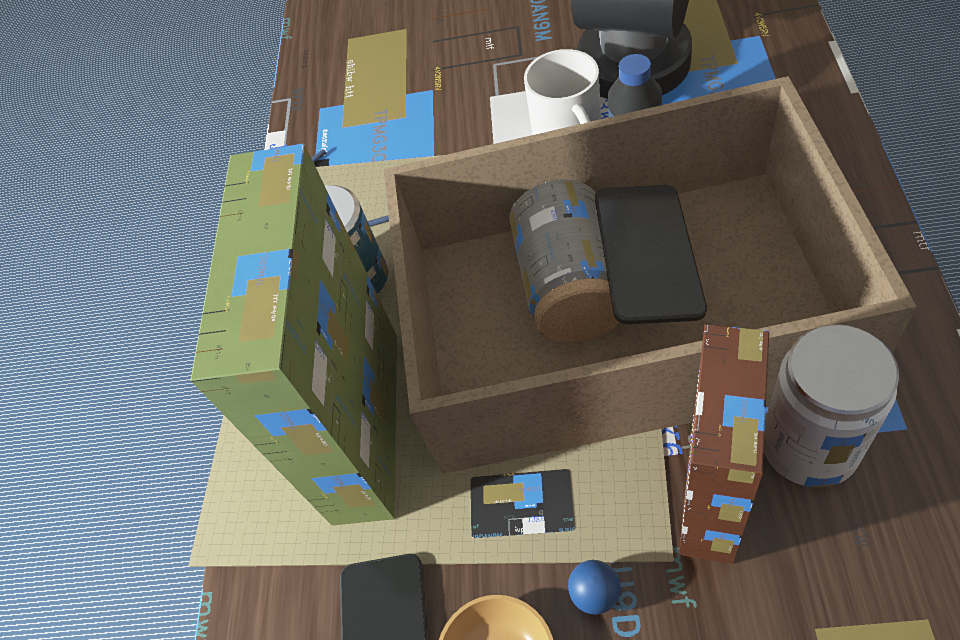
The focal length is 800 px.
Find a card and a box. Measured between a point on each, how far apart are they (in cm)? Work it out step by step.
Card: at (521, 503), depth ≈ 67.7 cm
Box: at (725, 441), depth ≈ 48.5 cm
Gap across the image ≈ 14.0 cm
Depth gap = 67.7 - 48.5 = 19.2 cm
Straight-line distance = sqrt(gap across the image^2 + depth gap^2) = sqrt(14.0^2 + 19.2^2) = 23.8 cm
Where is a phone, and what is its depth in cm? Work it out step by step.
Pixel: (648, 255)
Opposite edges: (605, 261), (691, 247)
Size in pixels = sqrt((691 - 605)^2 + (261 - 247)^2) = 87 px
True size ≈ 7.7 cm
Distance from the camera = focal length * true size / size in pixels = 800 * 7.7 / 87 = 70.8 cm
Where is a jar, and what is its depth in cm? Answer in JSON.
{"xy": [829, 404], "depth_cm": 54.2}
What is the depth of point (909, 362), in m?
0.690
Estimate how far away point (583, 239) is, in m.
0.707
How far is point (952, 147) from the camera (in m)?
1.667
